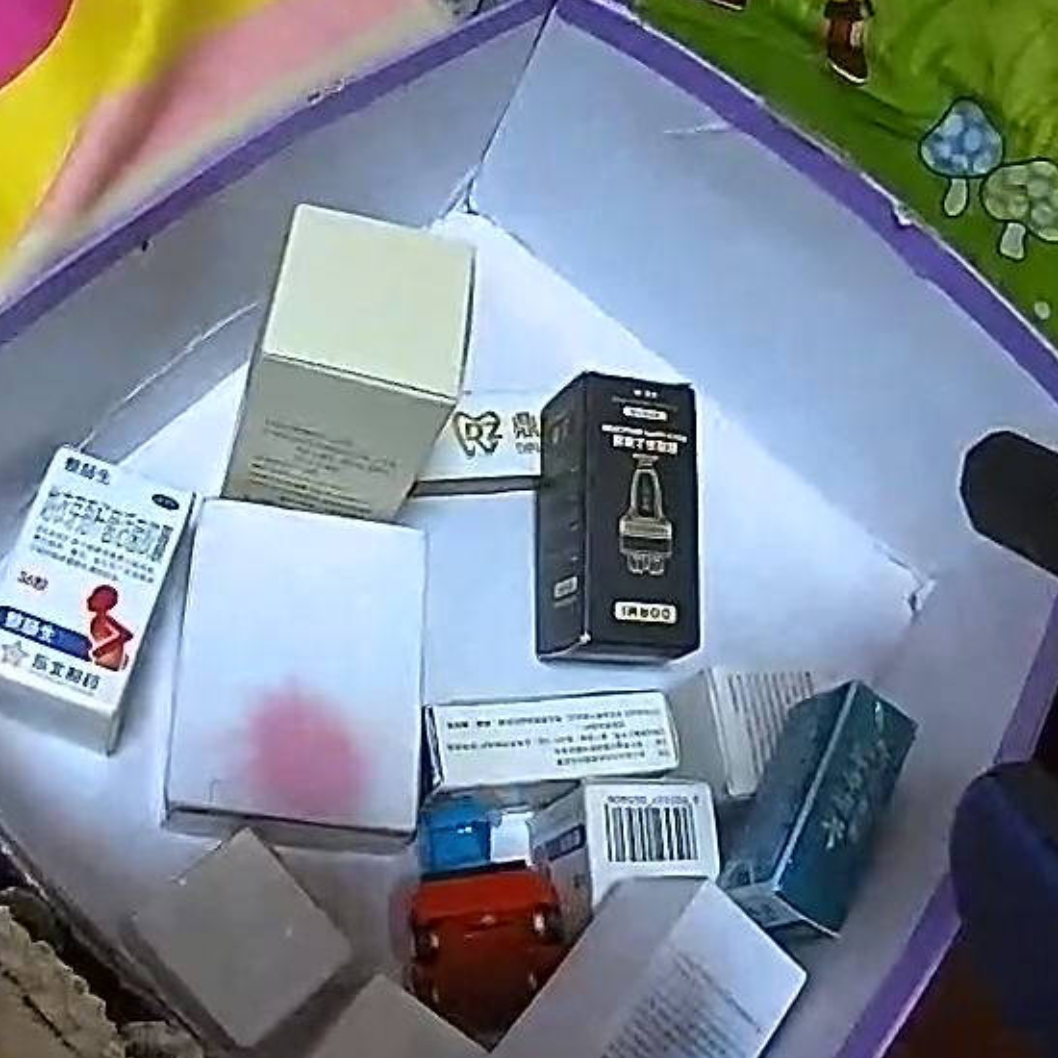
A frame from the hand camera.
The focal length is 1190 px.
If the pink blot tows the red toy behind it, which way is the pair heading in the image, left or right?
Left.
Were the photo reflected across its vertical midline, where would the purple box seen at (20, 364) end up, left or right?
Right.
